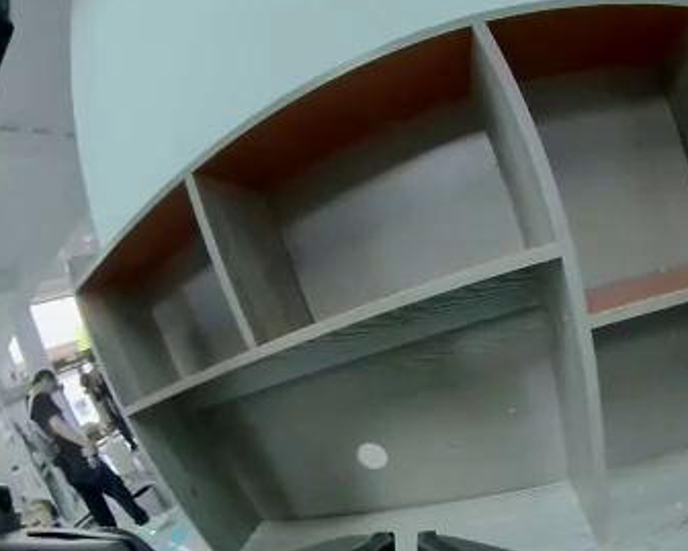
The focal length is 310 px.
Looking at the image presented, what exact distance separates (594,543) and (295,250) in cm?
54.7

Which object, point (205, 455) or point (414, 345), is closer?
point (414, 345)

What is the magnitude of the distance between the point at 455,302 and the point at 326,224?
199mm

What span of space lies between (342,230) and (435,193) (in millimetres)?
127

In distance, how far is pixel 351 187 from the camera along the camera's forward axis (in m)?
0.420

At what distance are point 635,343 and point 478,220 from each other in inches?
10.36

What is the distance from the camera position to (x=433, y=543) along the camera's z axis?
7.2 centimetres

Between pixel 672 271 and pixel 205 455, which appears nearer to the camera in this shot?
pixel 672 271

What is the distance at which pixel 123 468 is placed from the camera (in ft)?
9.639

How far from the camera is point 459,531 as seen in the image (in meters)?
0.309

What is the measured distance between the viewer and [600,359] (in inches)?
12.03

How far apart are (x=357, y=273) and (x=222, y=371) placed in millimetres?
209

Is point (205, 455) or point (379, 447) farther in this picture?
point (205, 455)

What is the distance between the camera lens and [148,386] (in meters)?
0.484

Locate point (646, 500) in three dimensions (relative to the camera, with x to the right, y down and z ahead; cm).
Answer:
(38.0, 25.6, 20.2)

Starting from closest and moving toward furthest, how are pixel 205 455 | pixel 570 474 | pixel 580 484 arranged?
pixel 580 484, pixel 570 474, pixel 205 455

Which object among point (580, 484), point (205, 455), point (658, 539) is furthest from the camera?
point (205, 455)

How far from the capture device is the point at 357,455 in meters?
0.438

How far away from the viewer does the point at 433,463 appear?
392 mm

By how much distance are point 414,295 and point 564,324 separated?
0.153 meters

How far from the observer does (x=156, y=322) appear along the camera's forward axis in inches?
22.13

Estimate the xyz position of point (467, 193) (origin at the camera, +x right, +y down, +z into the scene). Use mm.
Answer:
(145, -105, 368)

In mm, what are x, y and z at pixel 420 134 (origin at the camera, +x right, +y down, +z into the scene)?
(89, -179, 386)
